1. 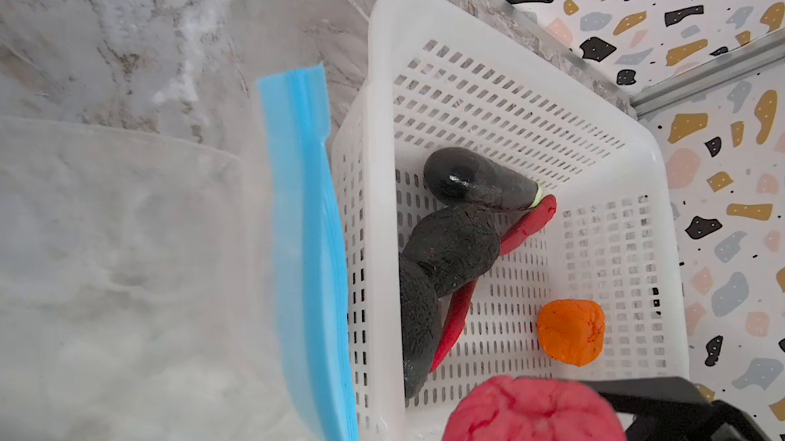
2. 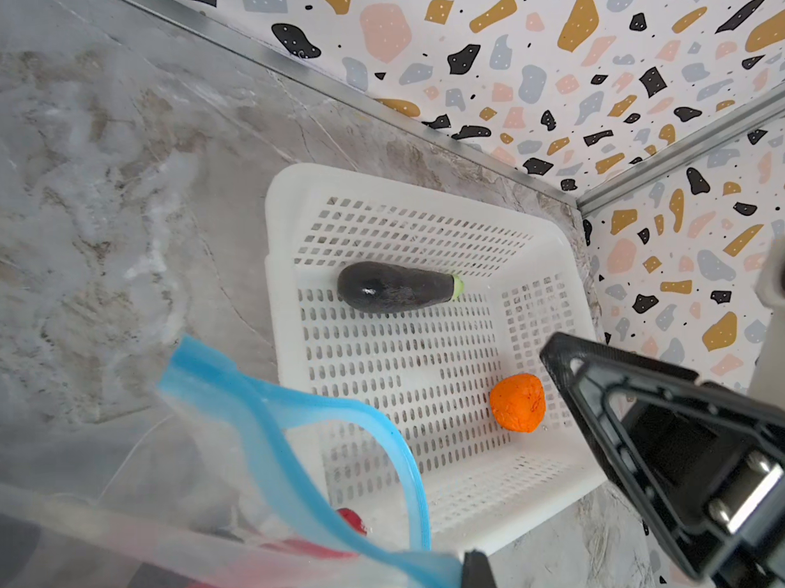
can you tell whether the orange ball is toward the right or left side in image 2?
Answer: right
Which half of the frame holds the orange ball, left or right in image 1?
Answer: right
